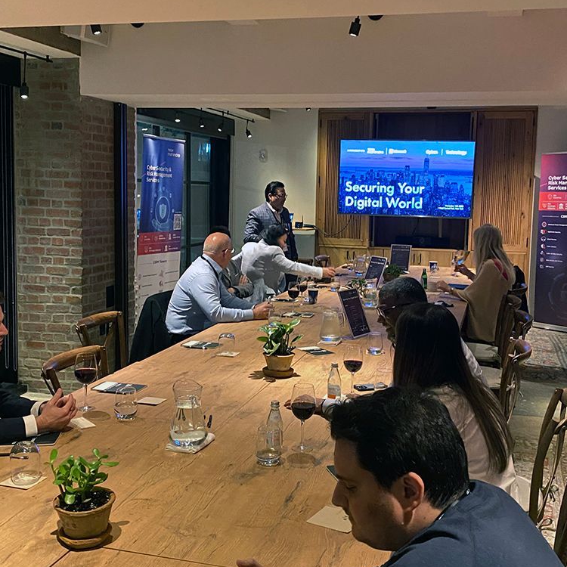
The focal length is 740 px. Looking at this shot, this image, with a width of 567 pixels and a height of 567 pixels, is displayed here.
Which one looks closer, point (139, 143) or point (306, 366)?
point (306, 366)

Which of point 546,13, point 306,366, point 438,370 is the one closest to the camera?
point 438,370

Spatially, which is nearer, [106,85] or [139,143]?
[106,85]

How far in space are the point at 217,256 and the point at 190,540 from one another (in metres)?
3.43

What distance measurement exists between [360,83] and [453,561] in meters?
4.87

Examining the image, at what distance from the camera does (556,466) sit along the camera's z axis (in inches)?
100

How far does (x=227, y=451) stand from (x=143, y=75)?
4125 millimetres

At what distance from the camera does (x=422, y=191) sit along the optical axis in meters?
10.5

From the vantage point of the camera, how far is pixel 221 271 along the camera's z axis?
208 inches

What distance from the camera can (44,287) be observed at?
19.3 ft

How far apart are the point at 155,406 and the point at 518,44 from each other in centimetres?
389

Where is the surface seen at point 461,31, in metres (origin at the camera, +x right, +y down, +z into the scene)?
(1.29, -1.83, 5.40)

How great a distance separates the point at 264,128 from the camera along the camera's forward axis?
11052 mm

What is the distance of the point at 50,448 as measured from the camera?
245 cm

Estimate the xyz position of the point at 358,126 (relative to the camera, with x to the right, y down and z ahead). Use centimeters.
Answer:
(109, -228, 1080)

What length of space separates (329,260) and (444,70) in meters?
5.62

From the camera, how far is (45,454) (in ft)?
7.86

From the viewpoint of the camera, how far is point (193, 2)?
304 cm

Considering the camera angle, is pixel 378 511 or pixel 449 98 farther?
pixel 449 98

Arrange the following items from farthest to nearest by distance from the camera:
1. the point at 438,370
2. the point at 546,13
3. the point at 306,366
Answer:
1. the point at 546,13
2. the point at 306,366
3. the point at 438,370

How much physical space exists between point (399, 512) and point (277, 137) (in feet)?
33.1

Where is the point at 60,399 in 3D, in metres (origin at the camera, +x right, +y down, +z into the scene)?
(-0.78, 0.41, 2.62)

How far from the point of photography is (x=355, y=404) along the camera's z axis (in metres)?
1.38
